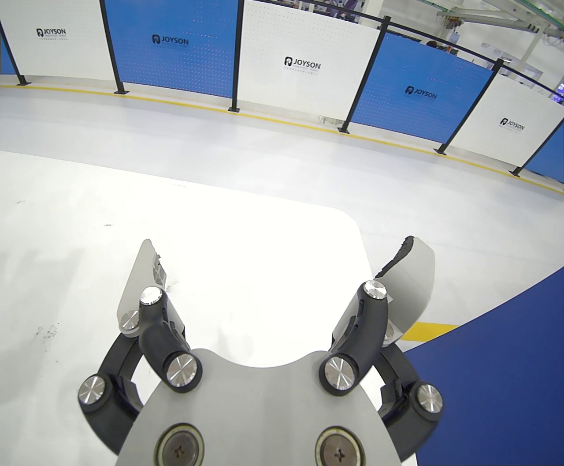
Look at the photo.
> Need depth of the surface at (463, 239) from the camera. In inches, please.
The depth is 61 in.
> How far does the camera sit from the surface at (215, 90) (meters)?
That's 2.30 m.
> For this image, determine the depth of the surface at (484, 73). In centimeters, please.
I'd say 205 cm.
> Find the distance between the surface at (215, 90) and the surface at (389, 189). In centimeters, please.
Approximately 210 cm.
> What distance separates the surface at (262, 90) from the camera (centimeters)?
That's 229 cm.
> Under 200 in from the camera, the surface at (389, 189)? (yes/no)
yes
